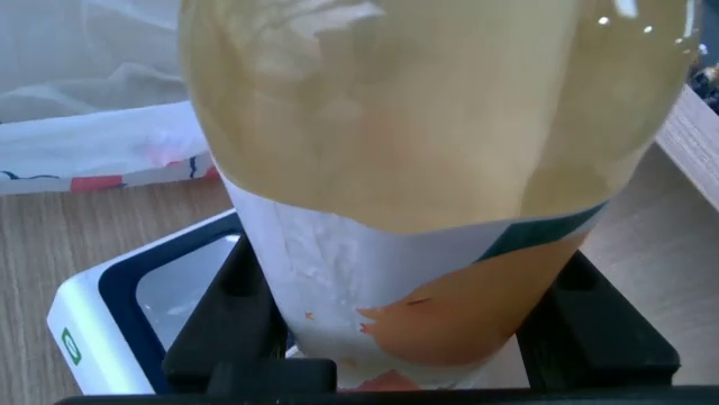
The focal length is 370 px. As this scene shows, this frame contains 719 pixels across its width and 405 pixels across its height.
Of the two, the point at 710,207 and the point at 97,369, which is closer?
the point at 97,369

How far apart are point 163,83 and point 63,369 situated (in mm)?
200

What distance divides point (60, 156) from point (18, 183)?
0.040 m

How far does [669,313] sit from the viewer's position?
32.4 cm

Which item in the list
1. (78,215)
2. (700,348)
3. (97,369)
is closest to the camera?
(97,369)

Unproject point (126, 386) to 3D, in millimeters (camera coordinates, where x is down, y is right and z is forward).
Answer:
(79, -99, 156)

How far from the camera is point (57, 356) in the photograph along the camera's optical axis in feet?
0.605

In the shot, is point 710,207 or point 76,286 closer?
point 76,286

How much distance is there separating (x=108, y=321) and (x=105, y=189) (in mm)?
111

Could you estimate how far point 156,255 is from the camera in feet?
0.611

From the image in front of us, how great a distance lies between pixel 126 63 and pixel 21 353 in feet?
0.633

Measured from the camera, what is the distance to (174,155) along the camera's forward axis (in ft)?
0.662

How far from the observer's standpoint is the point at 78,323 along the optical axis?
0.163 m

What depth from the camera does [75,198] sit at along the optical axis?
8.97 inches

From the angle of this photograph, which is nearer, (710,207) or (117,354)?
(117,354)

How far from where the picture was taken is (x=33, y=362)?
0.178m

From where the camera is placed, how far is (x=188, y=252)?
0.198 m

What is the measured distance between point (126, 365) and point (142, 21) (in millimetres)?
236

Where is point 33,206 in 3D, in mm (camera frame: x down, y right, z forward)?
(3, -189, 212)

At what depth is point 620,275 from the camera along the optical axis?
1.141ft

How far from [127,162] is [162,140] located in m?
0.020

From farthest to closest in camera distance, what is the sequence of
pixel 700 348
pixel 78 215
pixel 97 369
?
pixel 700 348, pixel 78 215, pixel 97 369

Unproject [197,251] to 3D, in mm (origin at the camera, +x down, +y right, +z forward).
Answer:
(27, -87, 200)
